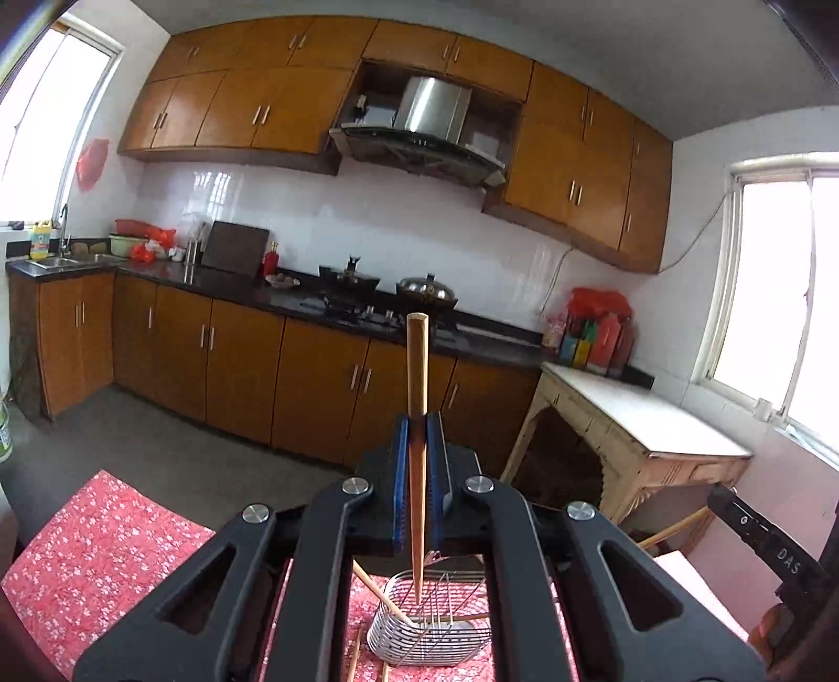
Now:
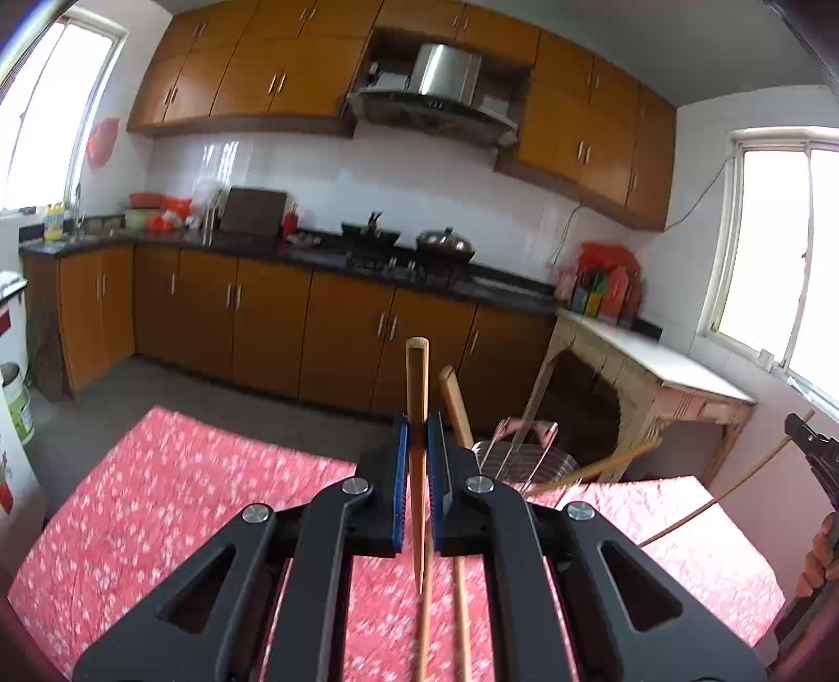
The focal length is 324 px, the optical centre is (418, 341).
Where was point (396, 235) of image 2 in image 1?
[375, 281]
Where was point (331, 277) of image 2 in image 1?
[304, 325]
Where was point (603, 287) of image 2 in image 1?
[593, 334]
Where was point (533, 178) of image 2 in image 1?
[522, 220]
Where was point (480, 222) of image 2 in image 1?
[464, 266]
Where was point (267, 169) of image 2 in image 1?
[250, 203]
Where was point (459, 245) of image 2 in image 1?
[441, 294]
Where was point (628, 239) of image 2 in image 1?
[621, 282]
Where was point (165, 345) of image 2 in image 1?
[142, 378]
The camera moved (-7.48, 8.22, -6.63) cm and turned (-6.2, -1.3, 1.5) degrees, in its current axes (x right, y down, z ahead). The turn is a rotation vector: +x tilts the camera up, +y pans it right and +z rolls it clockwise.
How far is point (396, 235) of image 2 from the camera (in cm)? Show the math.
Same point in image 1: (375, 281)
Lens distortion: small
Without the rotation = (375, 281) rotated by (6.2, 1.3, -1.5) degrees = (379, 245)
Shift in x = 379 − 396 = -17 px
Pixels from centre = 379 − 418 = -39 px
Depth = (focal length × move right − pixels from centre × move ahead) / shift = (324 × (-7.48) − (-39) × (-6.63)) / (-17) = (-2423.52 − 258.57) / (-17) = -2682.09 / (-17) = 157.8 cm
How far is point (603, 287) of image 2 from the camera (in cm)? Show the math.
Same point in image 1: (593, 334)
Lens distortion: too large to triangulate
Estimated depth ≈ 177.9 cm
